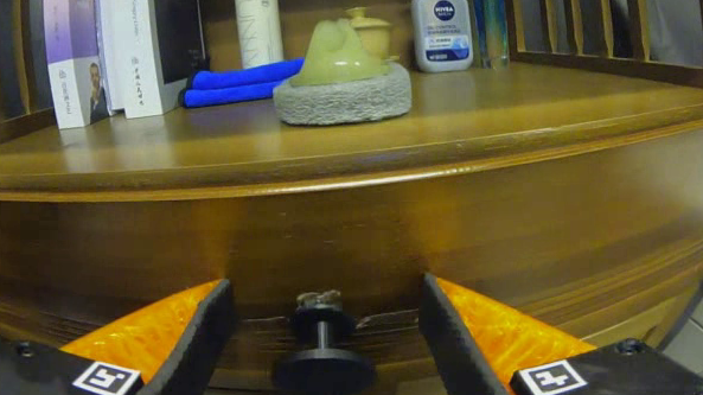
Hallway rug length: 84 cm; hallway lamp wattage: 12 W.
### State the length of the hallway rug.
84 cm

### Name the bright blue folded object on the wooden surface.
A folded cloth

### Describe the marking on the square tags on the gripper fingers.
Black-and-white blocky pattern

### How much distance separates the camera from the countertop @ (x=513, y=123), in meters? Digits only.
0.157

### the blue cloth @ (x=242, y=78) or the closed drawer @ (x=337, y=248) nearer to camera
closed drawer

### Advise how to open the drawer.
Grip the knob and pull gently

